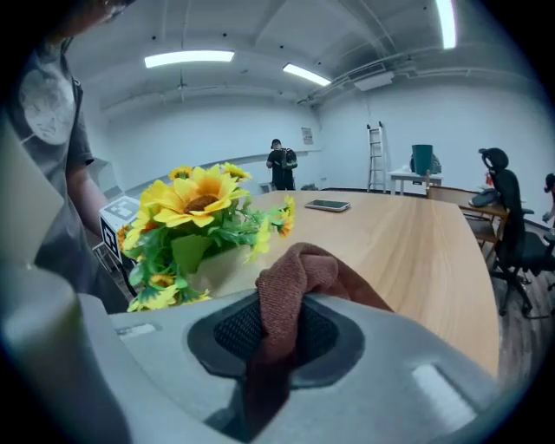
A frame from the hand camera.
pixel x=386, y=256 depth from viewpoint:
0.18 meters
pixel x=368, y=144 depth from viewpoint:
2.86 meters
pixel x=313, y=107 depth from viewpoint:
3.58 meters
